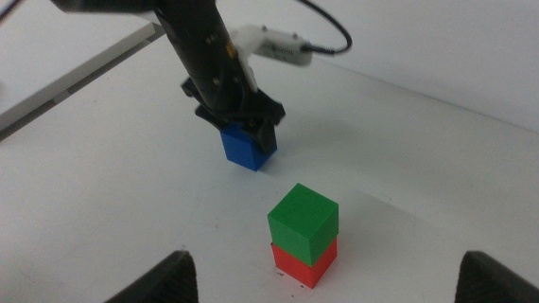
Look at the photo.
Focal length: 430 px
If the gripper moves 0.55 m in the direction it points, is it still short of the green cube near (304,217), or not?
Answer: no
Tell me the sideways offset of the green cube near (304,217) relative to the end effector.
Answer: 0.007 m to the left
